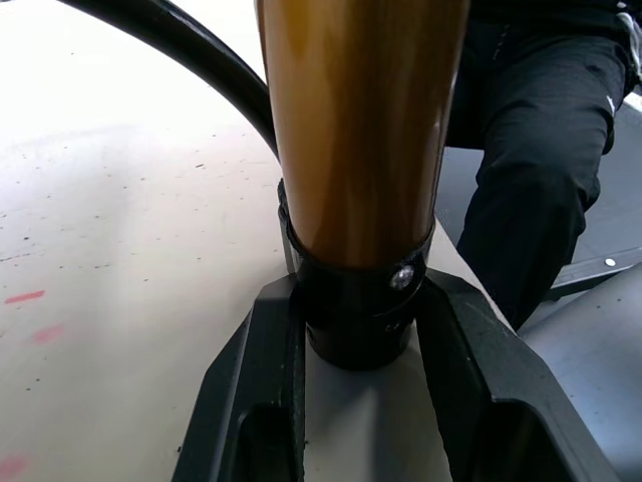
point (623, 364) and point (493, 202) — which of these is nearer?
point (623, 364)

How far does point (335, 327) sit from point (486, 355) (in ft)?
0.10

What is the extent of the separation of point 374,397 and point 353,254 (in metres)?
0.04

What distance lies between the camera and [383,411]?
0.09 metres

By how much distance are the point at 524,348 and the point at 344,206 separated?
1.51 inches

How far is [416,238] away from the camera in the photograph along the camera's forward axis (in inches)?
2.74

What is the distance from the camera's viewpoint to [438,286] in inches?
3.12

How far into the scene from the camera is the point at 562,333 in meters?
0.21

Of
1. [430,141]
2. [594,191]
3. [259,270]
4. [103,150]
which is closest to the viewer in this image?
[430,141]

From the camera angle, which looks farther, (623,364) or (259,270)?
(623,364)

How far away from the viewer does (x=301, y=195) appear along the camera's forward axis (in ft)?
0.21

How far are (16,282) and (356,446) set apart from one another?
11.1 centimetres

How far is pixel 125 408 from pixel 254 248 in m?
0.06

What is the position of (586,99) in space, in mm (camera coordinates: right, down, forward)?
(357, -193, 517)

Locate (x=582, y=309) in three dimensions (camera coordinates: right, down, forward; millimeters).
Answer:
(140, 36, 206)

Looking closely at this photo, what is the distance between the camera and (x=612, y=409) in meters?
0.19

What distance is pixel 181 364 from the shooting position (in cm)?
9.6

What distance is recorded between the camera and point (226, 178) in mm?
149

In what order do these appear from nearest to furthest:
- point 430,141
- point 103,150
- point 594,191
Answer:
1. point 430,141
2. point 103,150
3. point 594,191

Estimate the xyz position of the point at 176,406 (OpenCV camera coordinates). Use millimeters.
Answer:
(-33, 37, 88)

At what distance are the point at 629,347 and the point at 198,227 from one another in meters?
0.21

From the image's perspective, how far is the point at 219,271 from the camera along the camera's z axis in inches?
4.59

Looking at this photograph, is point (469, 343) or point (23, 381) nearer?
point (469, 343)
